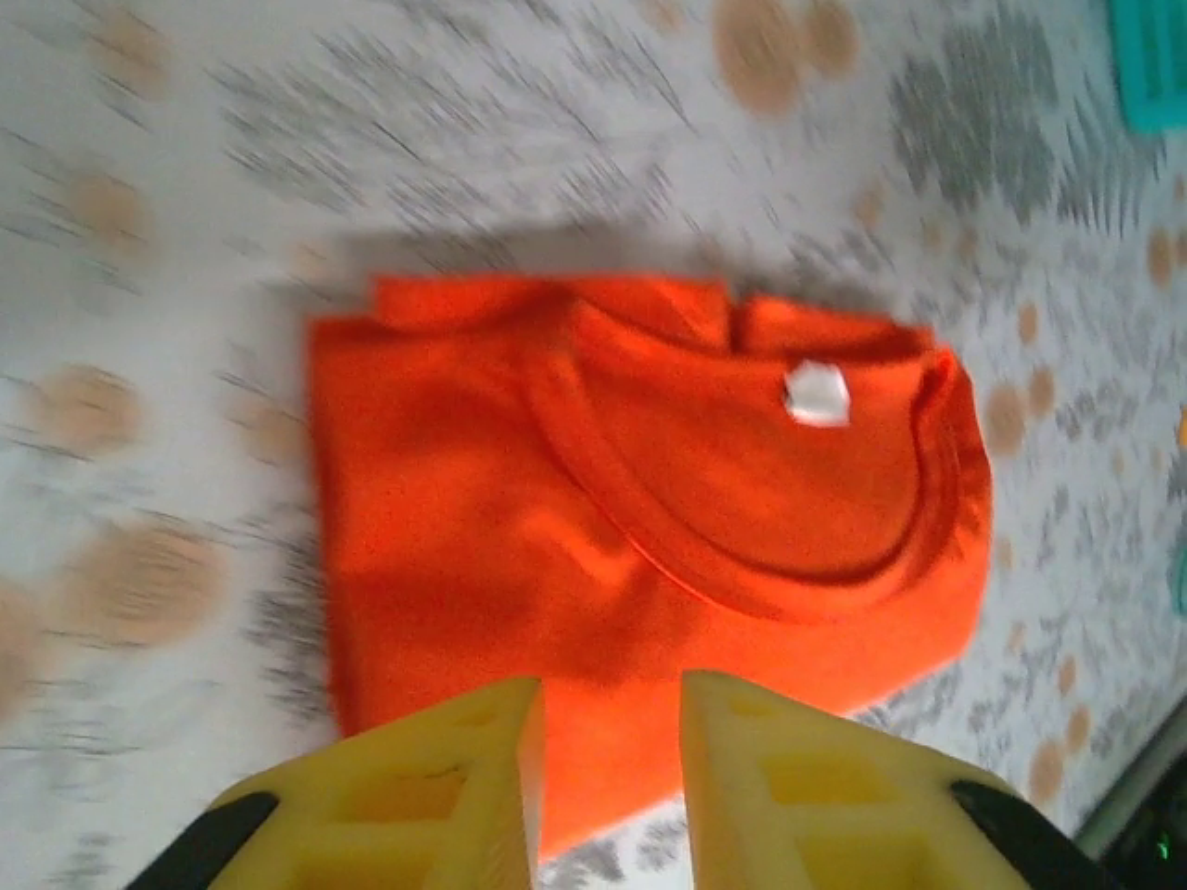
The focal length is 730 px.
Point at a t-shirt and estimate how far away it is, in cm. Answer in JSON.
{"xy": [631, 520], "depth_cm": 18.7}
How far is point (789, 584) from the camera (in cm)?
21.0
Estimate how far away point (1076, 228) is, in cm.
39.7
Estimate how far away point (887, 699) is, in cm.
31.3
